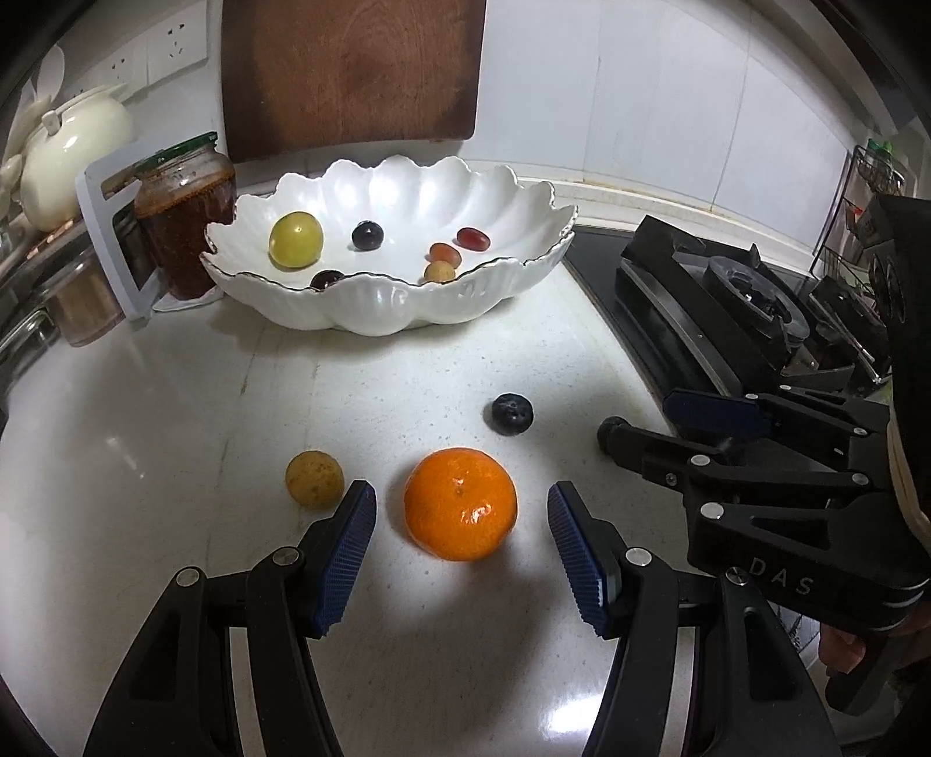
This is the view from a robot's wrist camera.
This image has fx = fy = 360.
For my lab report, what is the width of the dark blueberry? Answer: 2.3 cm
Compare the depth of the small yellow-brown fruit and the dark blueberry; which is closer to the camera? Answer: the small yellow-brown fruit
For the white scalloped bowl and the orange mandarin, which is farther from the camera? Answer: the white scalloped bowl
